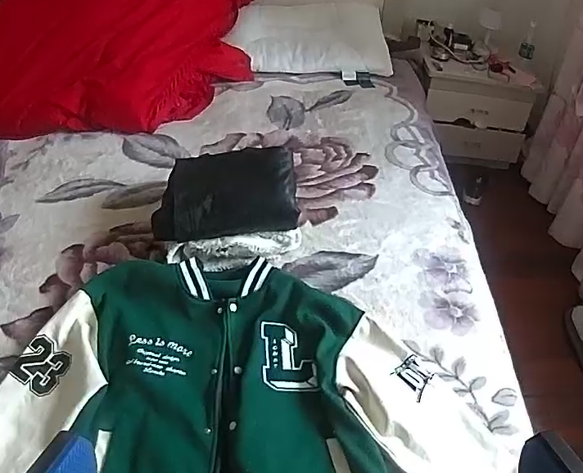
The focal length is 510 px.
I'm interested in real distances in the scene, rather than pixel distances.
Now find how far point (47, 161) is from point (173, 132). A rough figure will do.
About 12 in.
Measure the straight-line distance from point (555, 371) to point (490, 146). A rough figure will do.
About 33 in.
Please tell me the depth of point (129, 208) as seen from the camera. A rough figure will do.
About 37 in.
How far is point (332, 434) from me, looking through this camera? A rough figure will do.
About 24 in.
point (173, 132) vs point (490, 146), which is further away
Point (490, 146).
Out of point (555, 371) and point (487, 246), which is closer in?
Point (555, 371).
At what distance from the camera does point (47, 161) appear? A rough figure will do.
About 42 in.
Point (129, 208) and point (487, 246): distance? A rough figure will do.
About 41 in.
